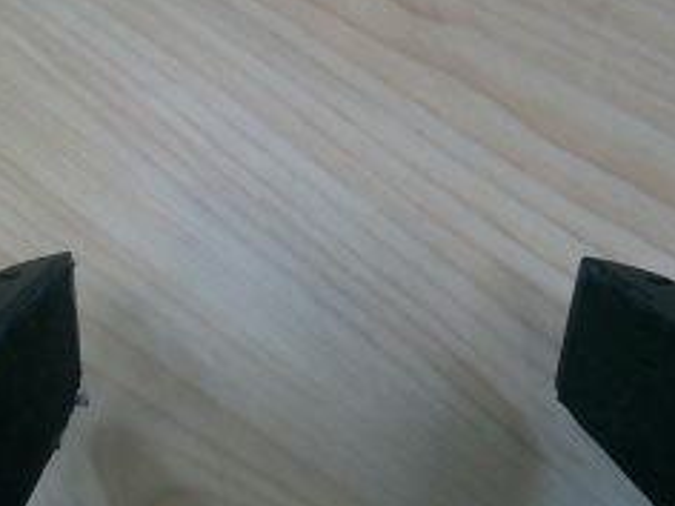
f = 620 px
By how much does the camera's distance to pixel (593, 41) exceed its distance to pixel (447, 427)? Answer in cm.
5.5 centimeters
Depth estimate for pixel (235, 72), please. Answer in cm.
14.8 centimeters
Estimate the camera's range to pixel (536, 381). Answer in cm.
11.6 centimeters
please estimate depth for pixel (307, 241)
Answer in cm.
12.6 centimeters
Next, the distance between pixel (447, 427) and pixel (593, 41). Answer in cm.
10.9 centimeters
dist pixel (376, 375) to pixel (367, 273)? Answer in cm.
2.1 centimeters
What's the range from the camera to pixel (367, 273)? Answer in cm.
12.4 centimeters
